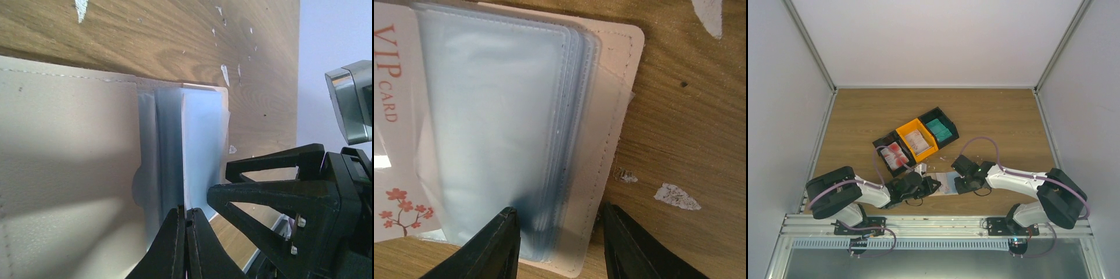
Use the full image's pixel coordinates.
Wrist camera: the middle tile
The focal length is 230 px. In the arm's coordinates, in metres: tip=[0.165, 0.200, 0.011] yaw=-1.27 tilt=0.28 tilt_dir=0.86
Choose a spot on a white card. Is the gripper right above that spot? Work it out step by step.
White card: pixel (394, 145)
Where the gripper would land: (562, 218)
Offset right in the image ≈ -0.059 m
Offset up in the image ≈ 0.034 m
Image right, in the arm's axes = (cos(yaw), sin(yaw)) = (cos(-1.27), sin(-1.27)) = (0.296, -0.955)
Image up, in the arm's axes = (-sin(yaw), cos(yaw)) = (0.955, 0.296)
Move = offset right × image right + offset up × image up = -0.059 × (0.296, -0.955) + 0.034 × (0.955, 0.296) = (0.015, 0.066) m
Target = tip + move = (0.165, 0.200) + (0.015, 0.066) = (0.180, 0.266) m
Length of the move = √(0.015² + 0.066²) = 0.068 m
Lined up (within 0.02 m)? 0.068 ≥ 0.02, so no
